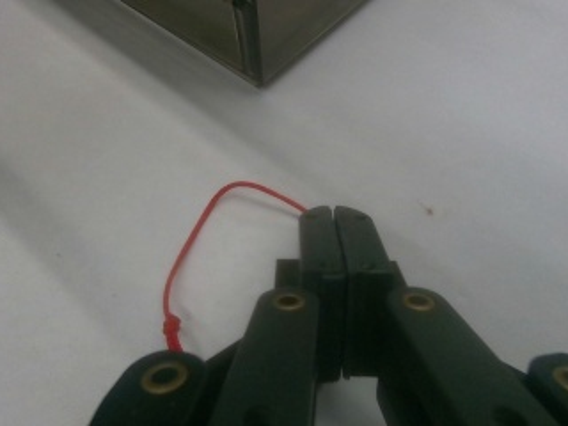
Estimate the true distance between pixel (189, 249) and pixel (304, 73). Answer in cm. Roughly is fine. 8 centimeters
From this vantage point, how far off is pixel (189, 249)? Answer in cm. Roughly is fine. 12 centimeters
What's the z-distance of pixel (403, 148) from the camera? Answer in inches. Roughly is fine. 5 inches
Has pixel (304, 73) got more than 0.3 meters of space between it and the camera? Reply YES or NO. NO
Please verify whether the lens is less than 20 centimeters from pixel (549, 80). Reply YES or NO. YES
